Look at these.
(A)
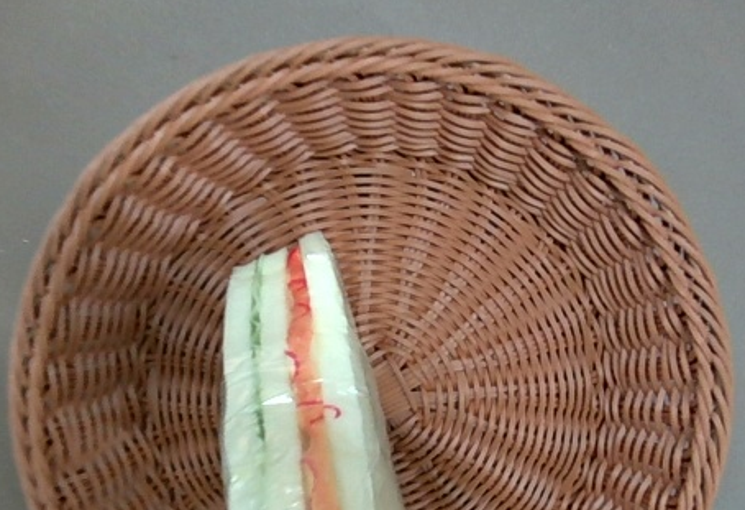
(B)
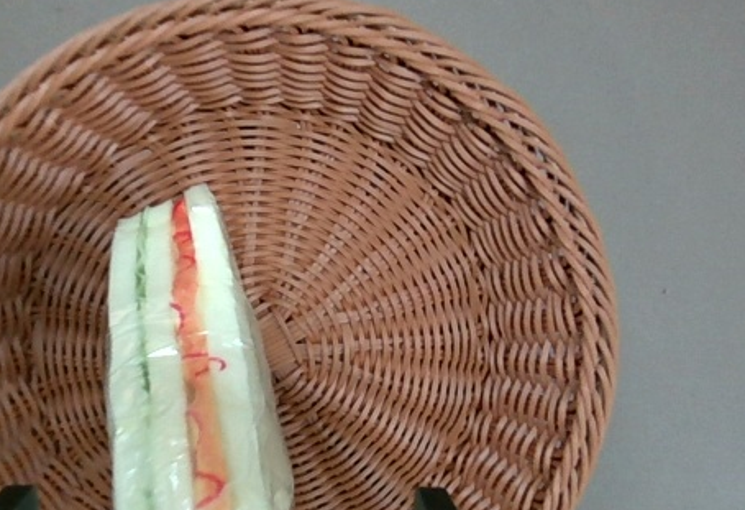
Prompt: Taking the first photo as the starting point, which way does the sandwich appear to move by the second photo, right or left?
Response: left

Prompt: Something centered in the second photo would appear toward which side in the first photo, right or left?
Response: right

